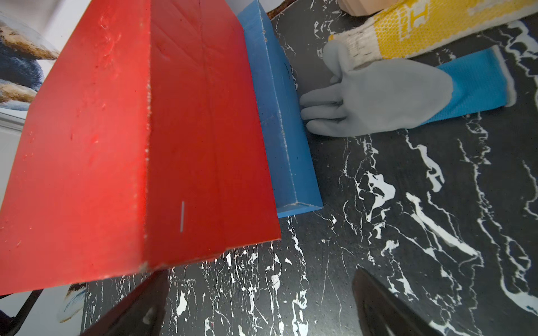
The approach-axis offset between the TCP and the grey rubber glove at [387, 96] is 18 cm.
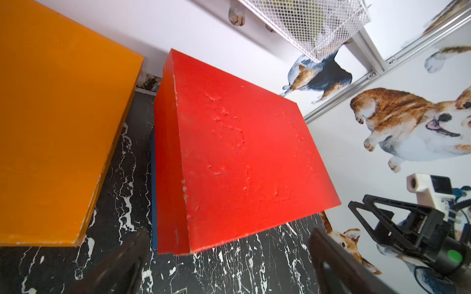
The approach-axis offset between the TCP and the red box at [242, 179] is 10 cm.
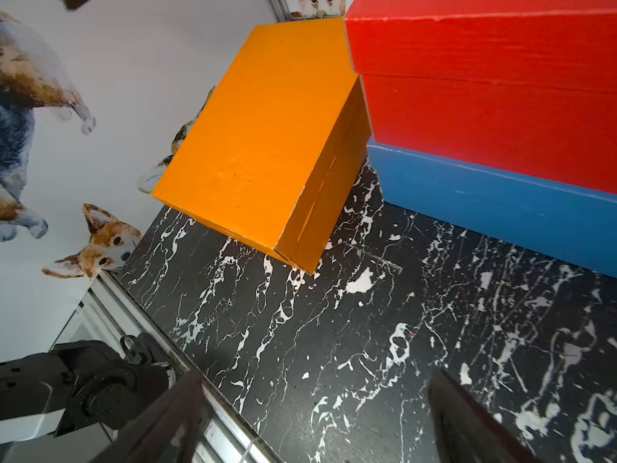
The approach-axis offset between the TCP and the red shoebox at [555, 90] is 11 cm.
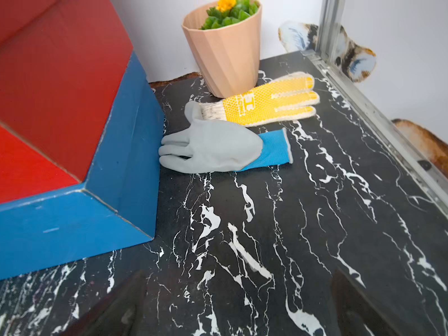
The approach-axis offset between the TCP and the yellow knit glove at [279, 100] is 29 cm.
